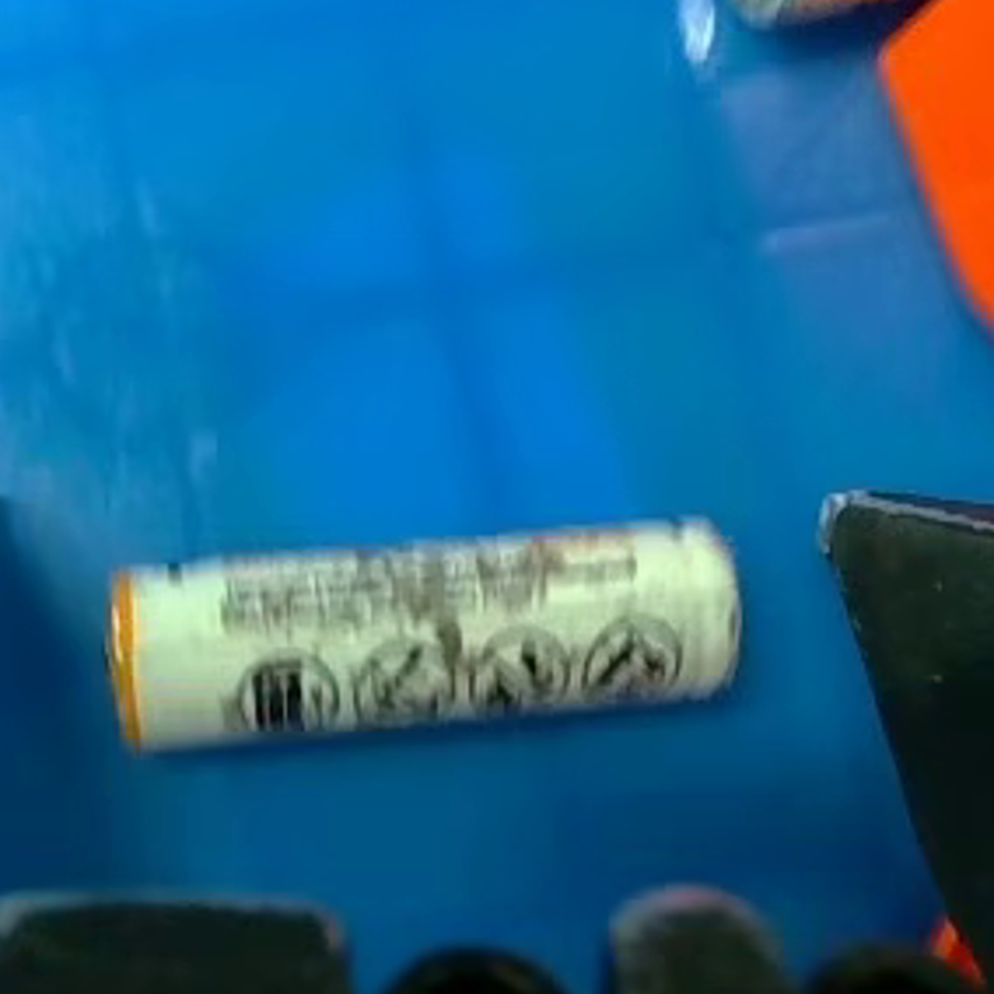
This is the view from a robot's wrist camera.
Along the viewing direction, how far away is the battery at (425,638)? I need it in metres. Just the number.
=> 0.095
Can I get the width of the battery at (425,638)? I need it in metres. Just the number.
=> 0.013
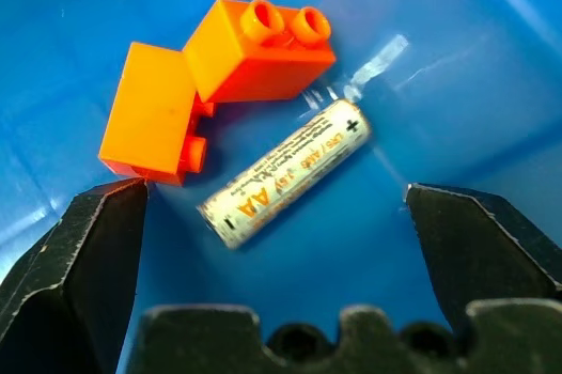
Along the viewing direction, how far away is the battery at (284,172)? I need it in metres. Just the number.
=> 0.101
